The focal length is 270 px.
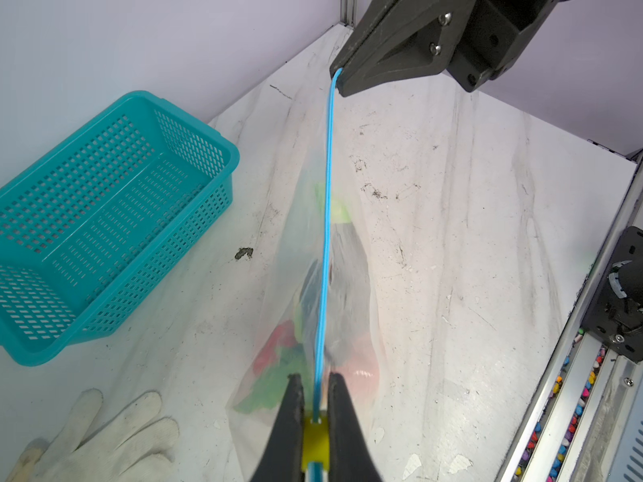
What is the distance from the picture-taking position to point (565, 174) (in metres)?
0.497

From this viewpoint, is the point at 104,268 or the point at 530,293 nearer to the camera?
the point at 530,293

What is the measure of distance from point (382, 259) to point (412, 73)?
294 mm

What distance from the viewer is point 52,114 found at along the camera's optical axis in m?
0.400

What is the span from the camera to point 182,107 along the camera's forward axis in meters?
0.544

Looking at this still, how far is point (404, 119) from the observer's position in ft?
1.856

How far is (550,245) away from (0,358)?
0.857 m

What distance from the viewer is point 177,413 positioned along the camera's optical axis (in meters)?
0.360

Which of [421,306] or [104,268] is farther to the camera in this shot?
[104,268]

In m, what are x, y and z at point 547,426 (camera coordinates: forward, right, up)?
(0.346, 0.283, -0.217)

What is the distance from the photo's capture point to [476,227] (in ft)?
1.504

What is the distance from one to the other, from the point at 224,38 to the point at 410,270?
547mm

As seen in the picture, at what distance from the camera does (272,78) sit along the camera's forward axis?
62.9cm

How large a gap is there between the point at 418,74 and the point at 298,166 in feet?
1.177

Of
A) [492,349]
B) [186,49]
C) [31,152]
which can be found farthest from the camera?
[186,49]

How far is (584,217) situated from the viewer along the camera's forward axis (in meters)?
0.460

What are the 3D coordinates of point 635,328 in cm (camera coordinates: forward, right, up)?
(36.7, 41.7, -10.9)
